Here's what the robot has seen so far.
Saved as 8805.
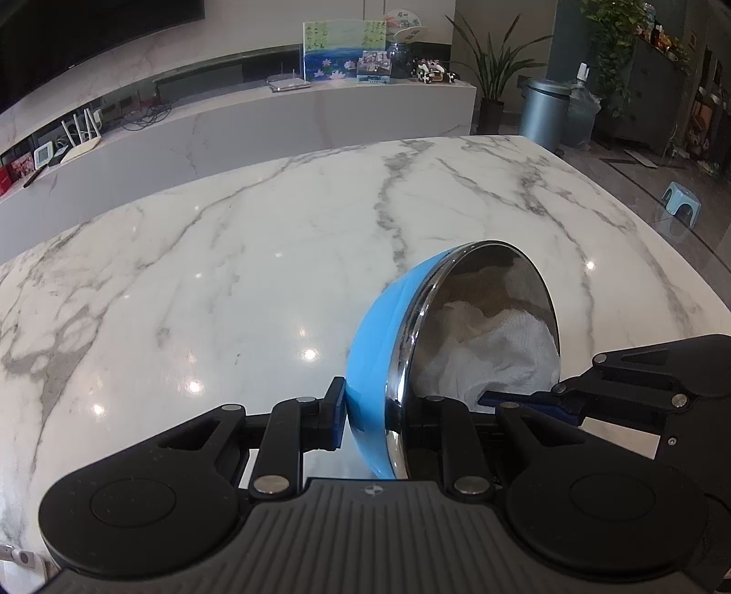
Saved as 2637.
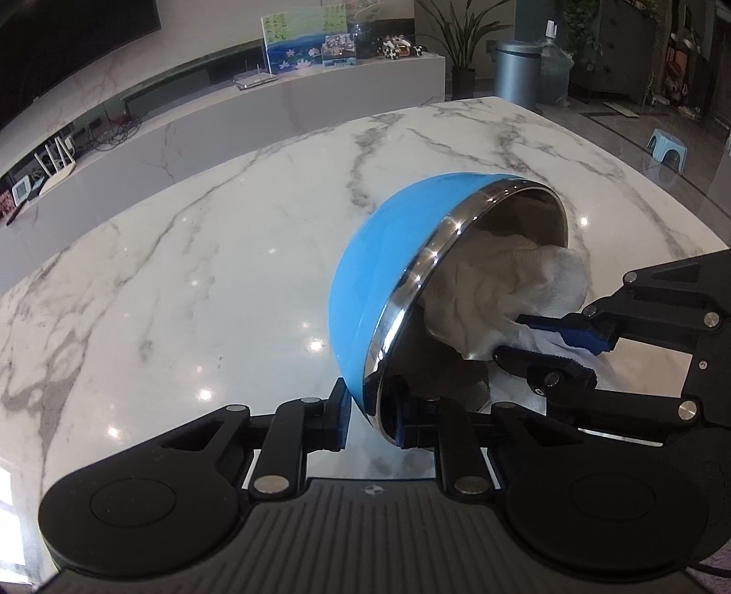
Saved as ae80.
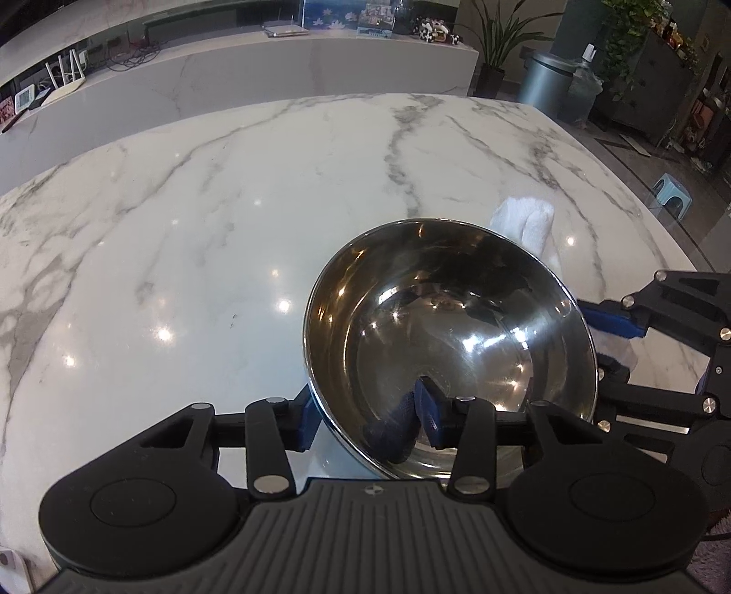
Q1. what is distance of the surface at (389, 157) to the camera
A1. Roughly 0.324 meters from the viewpoint.

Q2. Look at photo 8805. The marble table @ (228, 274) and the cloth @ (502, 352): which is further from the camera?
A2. My answer is the marble table.

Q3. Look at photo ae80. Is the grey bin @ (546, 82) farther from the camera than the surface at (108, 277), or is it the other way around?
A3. The grey bin @ (546, 82), by depth.

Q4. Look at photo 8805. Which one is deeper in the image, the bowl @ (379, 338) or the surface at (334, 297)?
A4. It would be the surface at (334, 297).

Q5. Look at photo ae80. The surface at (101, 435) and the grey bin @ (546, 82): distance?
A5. 1.944 meters or so.

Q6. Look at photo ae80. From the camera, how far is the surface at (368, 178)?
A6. I'd say 0.297 meters.

